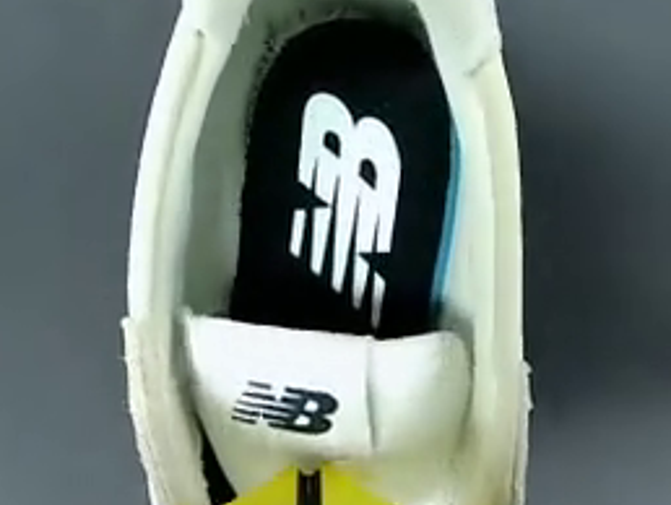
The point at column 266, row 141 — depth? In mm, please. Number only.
144
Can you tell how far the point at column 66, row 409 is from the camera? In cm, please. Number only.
19.0
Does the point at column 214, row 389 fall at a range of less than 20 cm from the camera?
Yes
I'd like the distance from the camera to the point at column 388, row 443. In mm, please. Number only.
109
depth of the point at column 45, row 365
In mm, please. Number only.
188
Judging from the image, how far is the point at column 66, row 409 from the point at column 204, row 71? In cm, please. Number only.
15.5
